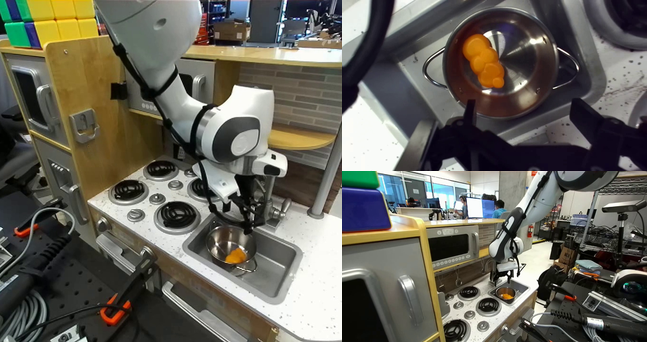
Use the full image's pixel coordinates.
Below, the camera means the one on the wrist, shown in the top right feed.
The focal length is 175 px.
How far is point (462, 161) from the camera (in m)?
0.109
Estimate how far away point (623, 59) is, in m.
0.187
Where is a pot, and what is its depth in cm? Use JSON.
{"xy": [508, 106], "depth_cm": 21.0}
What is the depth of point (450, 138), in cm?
11.1
